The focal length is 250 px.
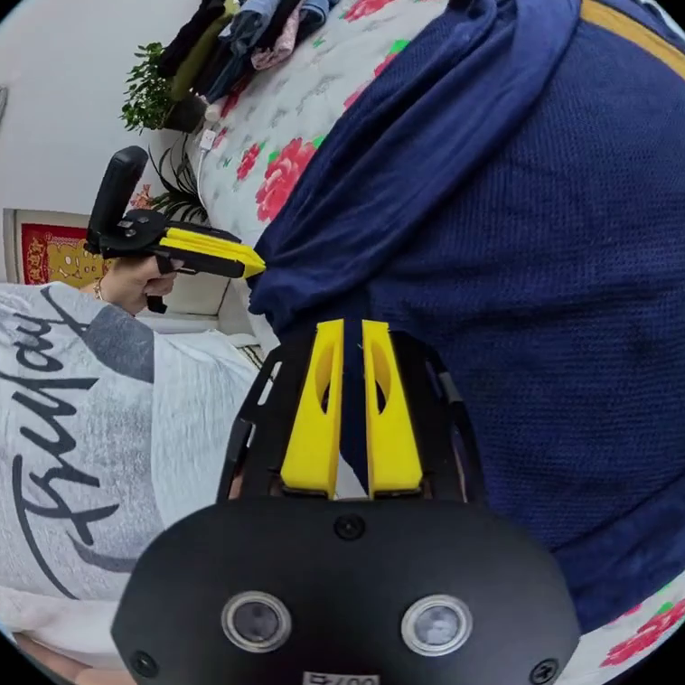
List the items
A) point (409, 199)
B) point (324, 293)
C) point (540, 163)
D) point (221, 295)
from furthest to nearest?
1. point (221, 295)
2. point (324, 293)
3. point (409, 199)
4. point (540, 163)

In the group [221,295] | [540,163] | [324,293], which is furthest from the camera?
[221,295]

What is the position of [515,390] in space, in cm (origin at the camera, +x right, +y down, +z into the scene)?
(9.9, 2.8, 12.4)

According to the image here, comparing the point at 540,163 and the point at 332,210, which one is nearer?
the point at 540,163

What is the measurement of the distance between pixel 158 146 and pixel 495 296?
1558mm

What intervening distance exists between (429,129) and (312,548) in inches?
9.60

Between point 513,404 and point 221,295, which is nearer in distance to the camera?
point 513,404

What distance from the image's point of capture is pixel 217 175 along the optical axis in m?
0.454

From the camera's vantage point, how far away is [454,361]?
0.492ft

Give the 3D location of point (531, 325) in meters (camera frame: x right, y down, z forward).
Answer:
(0.106, -0.008, 0.118)

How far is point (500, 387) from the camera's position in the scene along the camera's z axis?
130 mm

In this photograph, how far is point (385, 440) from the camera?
69 mm

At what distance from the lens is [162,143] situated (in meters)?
0.825

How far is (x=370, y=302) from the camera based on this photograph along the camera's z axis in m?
0.189

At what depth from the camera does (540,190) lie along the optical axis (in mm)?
105

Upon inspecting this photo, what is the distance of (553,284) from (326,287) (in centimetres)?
16.1

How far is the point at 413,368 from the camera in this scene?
0.090 meters

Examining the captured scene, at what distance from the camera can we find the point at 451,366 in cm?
15.1

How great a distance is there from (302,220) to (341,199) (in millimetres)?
51

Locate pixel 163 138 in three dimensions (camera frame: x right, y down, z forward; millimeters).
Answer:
(-902, -1007, 810)

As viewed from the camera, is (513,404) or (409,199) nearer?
(513,404)

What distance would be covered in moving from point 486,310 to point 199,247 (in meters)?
0.246

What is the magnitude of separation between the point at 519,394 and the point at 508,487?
5.9cm
